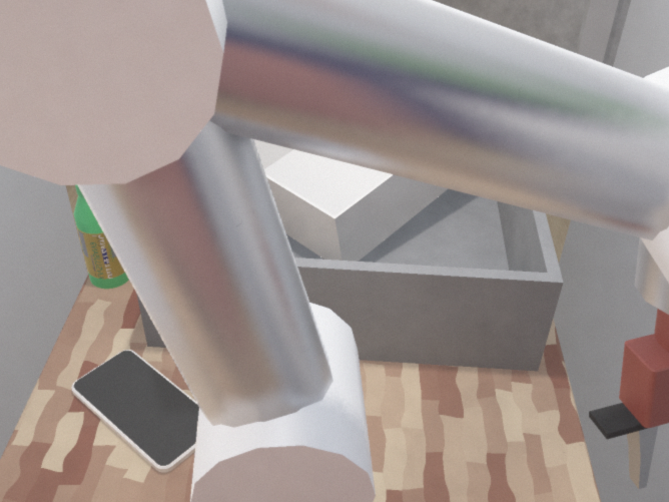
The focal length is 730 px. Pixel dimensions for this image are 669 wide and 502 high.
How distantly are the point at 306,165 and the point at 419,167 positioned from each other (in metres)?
0.65

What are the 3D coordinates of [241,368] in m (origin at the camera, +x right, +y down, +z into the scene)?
(-0.047, 0.060, 0.378)

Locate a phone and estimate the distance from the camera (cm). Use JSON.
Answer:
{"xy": [142, 409], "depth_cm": 68.6}

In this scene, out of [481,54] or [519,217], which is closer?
[481,54]

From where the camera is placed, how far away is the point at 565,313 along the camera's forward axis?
1.49 meters

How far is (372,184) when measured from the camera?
926 millimetres

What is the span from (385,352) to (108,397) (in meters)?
0.27

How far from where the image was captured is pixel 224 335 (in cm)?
36.2

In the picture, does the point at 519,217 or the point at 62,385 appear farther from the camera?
the point at 519,217

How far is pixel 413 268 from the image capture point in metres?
0.68

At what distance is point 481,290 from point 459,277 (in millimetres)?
26

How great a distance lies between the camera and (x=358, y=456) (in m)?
0.42

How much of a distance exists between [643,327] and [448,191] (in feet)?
1.23

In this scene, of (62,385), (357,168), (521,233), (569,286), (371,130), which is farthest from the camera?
(569,286)

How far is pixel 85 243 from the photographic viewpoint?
0.79m

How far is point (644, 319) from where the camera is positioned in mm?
1080

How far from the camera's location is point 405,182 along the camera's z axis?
0.83 m

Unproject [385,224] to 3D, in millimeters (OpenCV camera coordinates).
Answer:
(58, -30, 843)
